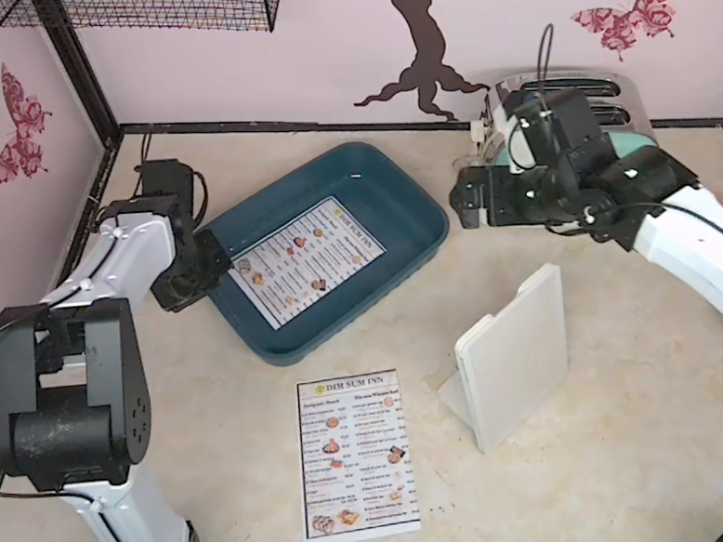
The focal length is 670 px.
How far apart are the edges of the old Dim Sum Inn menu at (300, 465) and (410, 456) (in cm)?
14.1
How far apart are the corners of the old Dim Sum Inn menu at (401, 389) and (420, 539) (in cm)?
18.1
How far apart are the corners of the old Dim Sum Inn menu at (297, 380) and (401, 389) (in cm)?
14.3
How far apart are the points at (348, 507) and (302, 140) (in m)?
0.640
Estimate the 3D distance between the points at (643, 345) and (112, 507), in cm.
71.4
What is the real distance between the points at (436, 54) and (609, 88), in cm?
30.3
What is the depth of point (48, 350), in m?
0.521
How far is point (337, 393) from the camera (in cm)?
91.6
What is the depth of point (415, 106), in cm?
124.4
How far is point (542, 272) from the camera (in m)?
0.796
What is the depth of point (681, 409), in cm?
91.0
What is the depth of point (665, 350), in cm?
95.1
